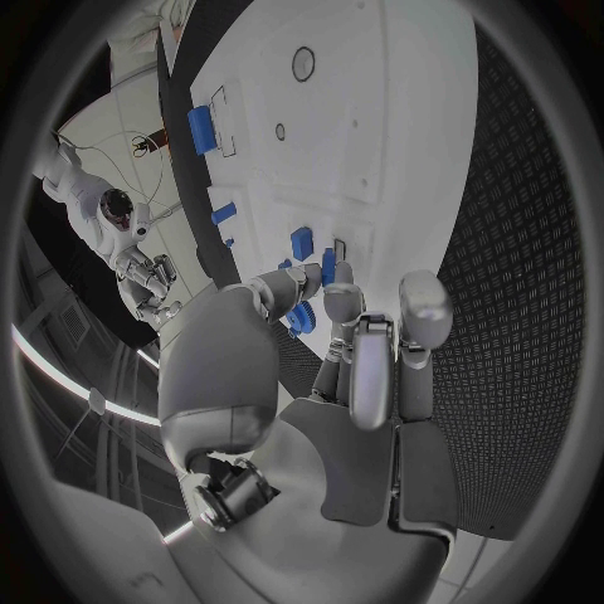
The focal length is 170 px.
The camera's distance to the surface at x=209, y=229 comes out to 46 cm.
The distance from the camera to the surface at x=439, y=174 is 6 cm.
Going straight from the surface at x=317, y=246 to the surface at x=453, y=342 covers 14 cm.
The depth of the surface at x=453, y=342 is 10 cm.
